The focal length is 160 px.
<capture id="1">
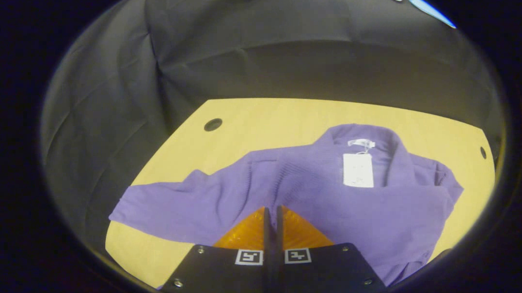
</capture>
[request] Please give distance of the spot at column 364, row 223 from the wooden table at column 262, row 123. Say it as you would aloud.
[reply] thirty-two centimetres
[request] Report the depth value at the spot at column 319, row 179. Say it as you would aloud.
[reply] twenty-one centimetres
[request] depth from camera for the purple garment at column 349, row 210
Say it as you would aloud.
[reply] seventeen centimetres
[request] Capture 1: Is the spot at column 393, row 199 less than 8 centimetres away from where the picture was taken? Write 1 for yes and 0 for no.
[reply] 0
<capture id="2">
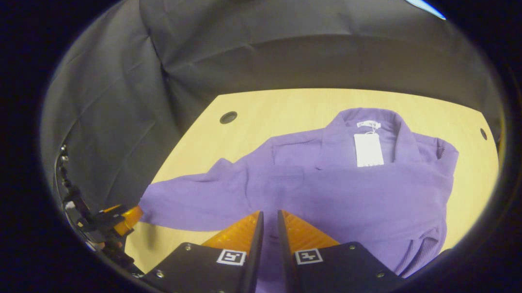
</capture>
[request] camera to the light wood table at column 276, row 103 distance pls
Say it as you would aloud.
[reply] forty-three centimetres
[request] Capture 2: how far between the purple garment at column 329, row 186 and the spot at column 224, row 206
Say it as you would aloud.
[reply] eighteen centimetres
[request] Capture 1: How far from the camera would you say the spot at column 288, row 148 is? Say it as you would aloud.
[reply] twenty-eight centimetres
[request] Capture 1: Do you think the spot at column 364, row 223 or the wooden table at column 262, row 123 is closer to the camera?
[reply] the spot at column 364, row 223
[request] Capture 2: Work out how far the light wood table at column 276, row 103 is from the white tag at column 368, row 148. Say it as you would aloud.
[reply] twenty-nine centimetres
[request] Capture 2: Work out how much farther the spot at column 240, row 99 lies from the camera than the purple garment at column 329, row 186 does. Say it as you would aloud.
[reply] thirty-one centimetres
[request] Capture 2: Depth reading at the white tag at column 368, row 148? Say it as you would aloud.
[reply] twenty-three centimetres
